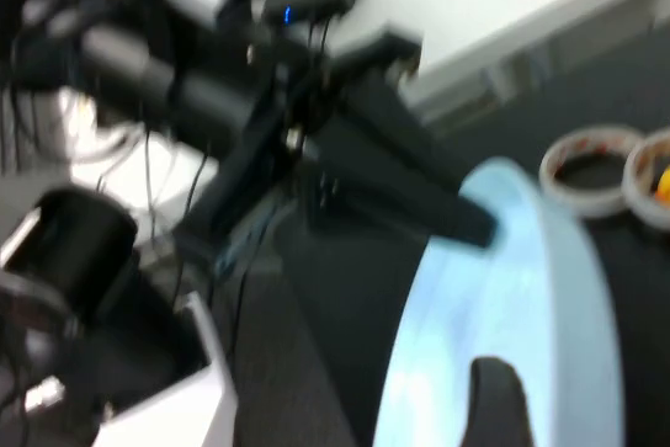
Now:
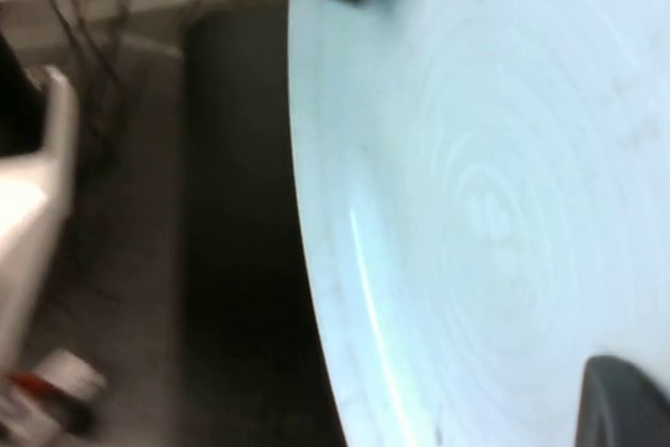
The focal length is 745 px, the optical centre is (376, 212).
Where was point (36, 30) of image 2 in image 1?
[166, 272]
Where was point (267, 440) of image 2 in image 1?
out of view
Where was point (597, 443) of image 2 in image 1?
on the gripper
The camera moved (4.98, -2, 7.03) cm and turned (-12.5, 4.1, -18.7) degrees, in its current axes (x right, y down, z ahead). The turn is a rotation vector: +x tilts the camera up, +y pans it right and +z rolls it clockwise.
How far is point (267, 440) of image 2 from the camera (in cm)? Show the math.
In image 1: out of view, so can't triangulate
Estimated depth ≈ 43.2 cm
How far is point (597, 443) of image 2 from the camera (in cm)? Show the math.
In image 1: it moves with the camera, so can't triangulate
Estimated depth ≈ 10.3 cm
